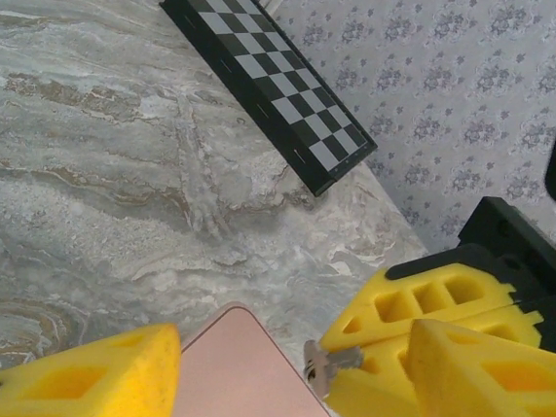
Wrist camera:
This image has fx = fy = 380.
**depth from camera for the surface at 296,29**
Around 749mm.

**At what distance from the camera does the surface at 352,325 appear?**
Around 106mm.

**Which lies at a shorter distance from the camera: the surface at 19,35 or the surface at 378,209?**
The surface at 19,35.

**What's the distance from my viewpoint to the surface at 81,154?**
Around 338mm.

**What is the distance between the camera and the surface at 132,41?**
Around 458mm.

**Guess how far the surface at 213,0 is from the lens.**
Around 539mm.

